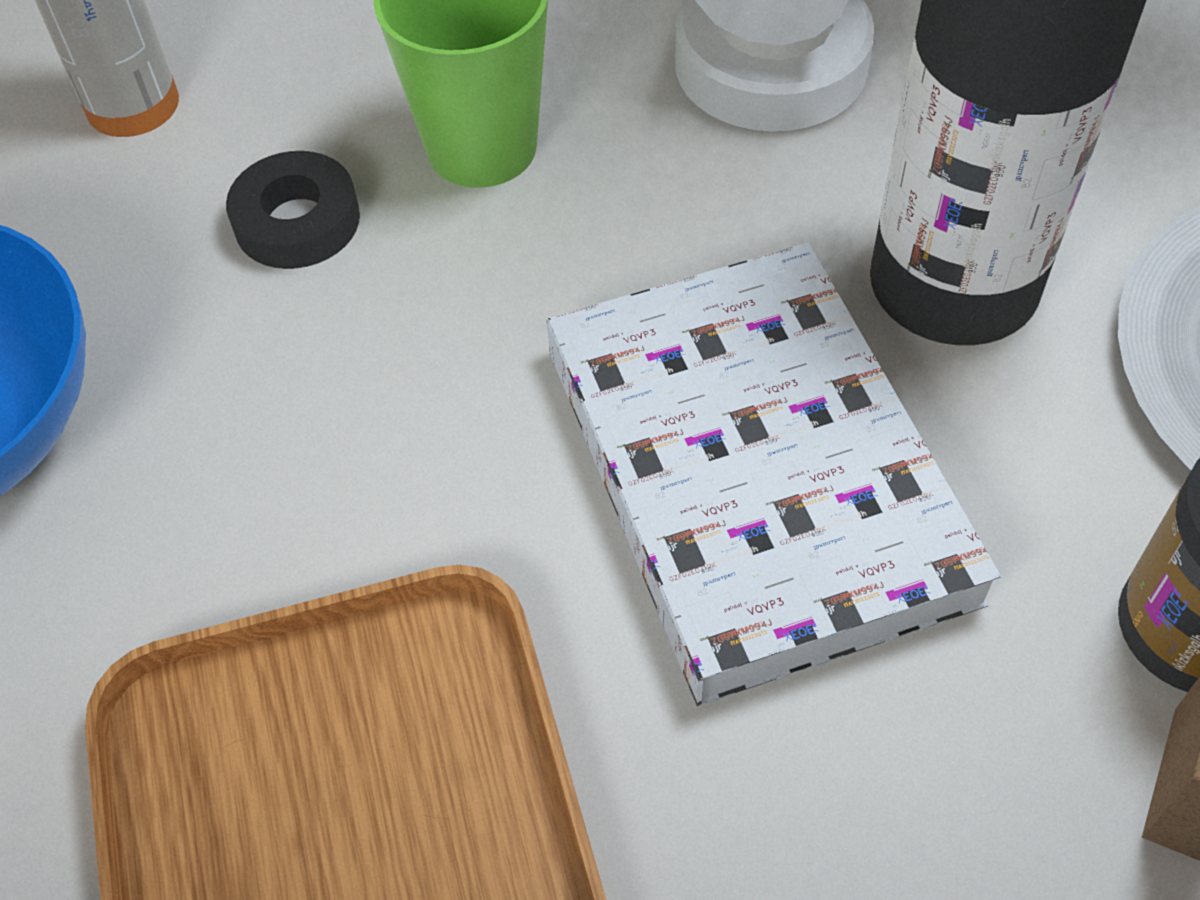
Q1. The spot at pixel (693, 850) and the cup located at (470, 87): which is further from the camera?
A1. the cup located at (470, 87)

Q2. Find the real distance, not the image one, between the spot at pixel (808, 3) and the cup located at (470, 87). Measure in centimeters. Roughly is fine.
A2. 18 cm

Q3. Which one is more distant from the lens: the spot at pixel (1051, 263) or the spot at pixel (269, 64)?
A3. the spot at pixel (269, 64)

